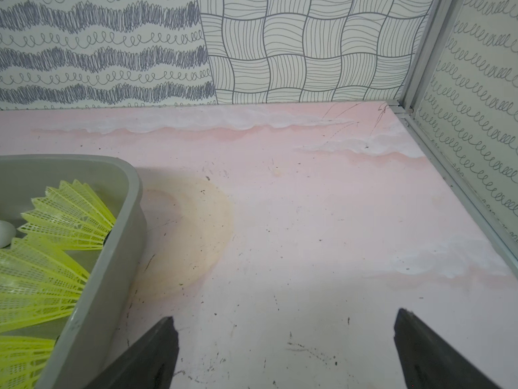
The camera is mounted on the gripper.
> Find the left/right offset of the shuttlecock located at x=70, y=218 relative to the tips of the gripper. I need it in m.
left by 0.182 meters
